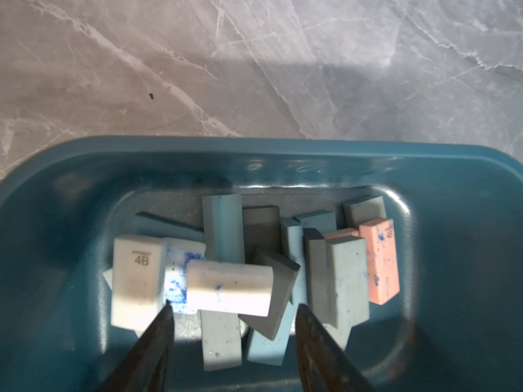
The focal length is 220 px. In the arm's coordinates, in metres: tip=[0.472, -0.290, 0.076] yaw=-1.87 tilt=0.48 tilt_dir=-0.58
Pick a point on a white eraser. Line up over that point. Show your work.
White eraser: at (229, 287)
Going straight down, the gripper lands at: (232, 297)
Error right in the image: about -0.001 m
Error up in the image: about 0.005 m
Image right, in the arm's axes = (cos(yaw), sin(yaw)) = (cos(-1.87), sin(-1.87)) = (-0.295, -0.956)
Image up, in the arm's axes = (-sin(yaw), cos(yaw)) = (0.956, -0.295)
Move = error right * image right + error up * image up = -0.001 * (-0.295, -0.956) + 0.005 * (0.956, -0.295) = (0.005, -0.001) m
Goal = tip + move = (0.472, -0.290) + (0.005, -0.001) = (0.477, -0.291) m
Length of the move = sqrt(0.005^2 + (-0.001)^2) = 0.005 m
Lined up before moving (within 0.02 m)? 0.005 < 0.02, so yes
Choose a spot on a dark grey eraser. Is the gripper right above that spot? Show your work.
Dark grey eraser: at (286, 268)
Going straight down, the gripper lands at: (232, 297)
Error right in the image: about 0.030 m
Error up in the image: about 0.012 m
Image right, in the arm's axes = (cos(yaw), sin(yaw)) = (cos(-1.87), sin(-1.87)) = (-0.295, -0.956)
Image up, in the arm's axes = (-sin(yaw), cos(yaw)) = (0.956, -0.295)
Move = error right * image right + error up * image up = 0.030 * (-0.295, -0.956) + 0.012 * (0.956, -0.295) = (0.003, -0.032) m
Goal = tip + move = (0.472, -0.290) + (0.003, -0.032) = (0.475, -0.322) m
Length of the move = sqrt(0.003^2 + (-0.032)^2) = 0.032 m
Lined up (within 0.02 m)? 0.032 >= 0.02, so no
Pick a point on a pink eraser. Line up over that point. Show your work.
Pink eraser: at (377, 229)
Going straight down, the gripper lands at: (232, 297)
Error right in the image: about 0.087 m
Error up in the image: about 0.030 m
Image right, in the arm's axes = (cos(yaw), sin(yaw)) = (cos(-1.87), sin(-1.87)) = (-0.295, -0.956)
Image up, in the arm's axes = (-sin(yaw), cos(yaw)) = (0.956, -0.295)
Move = error right * image right + error up * image up = 0.087 * (-0.295, -0.956) + 0.030 * (0.956, -0.295) = (0.003, -0.092) m
Goal = tip + move = (0.472, -0.290) + (0.003, -0.092) = (0.475, -0.382) m
Length of the move = sqrt(0.003^2 + (-0.092)^2) = 0.092 m
Lined up before moving (within 0.02 m)? 0.092 >= 0.02, so no
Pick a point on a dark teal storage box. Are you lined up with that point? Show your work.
Dark teal storage box: at (464, 331)
Going straight down, the gripper lands at: (232, 297)
Error right in the image: about 0.142 m
Error up in the image: about -0.029 m
Image right, in the arm's axes = (cos(yaw), sin(yaw)) = (cos(-1.87), sin(-1.87)) = (-0.295, -0.956)
Image up, in the arm's axes = (-sin(yaw), cos(yaw)) = (0.956, -0.295)
Move = error right * image right + error up * image up = 0.142 * (-0.295, -0.956) + (-0.029) * (0.956, -0.295) = (-0.070, -0.127) m
Goal = tip + move = (0.472, -0.290) + (-0.070, -0.127) = (0.402, -0.417) m
Length of the move = sqrt((-0.070)^2 + (-0.127)^2) = 0.145 m
Lined up (within 0.02 m)? 0.145 >= 0.02, so no
